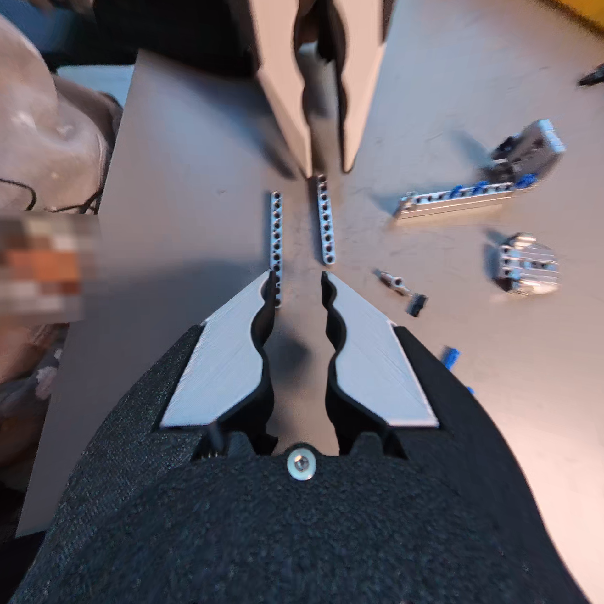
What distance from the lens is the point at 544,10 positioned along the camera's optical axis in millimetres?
236

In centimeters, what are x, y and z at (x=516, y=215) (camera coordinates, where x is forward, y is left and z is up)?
(18.8, -15.9, 6.5)

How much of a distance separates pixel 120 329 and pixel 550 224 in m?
0.314

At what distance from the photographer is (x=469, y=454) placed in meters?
0.057

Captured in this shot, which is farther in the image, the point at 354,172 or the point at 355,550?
the point at 354,172

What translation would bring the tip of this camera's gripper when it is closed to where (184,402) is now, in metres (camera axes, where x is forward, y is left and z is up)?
(-0.085, 0.031, -0.041)

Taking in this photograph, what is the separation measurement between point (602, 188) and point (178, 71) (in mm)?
357

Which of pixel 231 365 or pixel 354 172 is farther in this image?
pixel 354 172

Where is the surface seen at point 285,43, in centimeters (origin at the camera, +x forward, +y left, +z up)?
(13.9, 0.9, 14.1)

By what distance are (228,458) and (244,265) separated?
0.143 m

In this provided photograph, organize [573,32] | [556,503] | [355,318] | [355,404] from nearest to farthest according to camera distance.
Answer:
[355,404] → [355,318] → [556,503] → [573,32]

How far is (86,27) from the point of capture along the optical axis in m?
0.283

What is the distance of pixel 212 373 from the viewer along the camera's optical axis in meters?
0.076

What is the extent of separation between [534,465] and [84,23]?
574mm

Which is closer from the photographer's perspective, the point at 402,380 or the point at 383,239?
the point at 402,380

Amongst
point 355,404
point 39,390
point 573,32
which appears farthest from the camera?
point 573,32

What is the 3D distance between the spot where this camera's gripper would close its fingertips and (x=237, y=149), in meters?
0.130

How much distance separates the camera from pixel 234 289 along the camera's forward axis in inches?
6.96

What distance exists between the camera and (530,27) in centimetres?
23.2

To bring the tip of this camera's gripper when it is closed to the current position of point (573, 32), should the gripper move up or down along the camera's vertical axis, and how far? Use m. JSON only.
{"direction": "up", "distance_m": 0.230}

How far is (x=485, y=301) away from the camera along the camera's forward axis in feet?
0.569

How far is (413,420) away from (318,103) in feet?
0.811

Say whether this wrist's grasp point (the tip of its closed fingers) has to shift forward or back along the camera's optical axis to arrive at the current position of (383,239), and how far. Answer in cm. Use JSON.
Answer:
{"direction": "forward", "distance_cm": 3.2}

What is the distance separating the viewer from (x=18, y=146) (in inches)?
6.09

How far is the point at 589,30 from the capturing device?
0.230 meters

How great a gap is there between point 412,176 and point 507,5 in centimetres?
21.5

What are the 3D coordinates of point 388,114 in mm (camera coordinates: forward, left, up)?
(210, -72, 155)
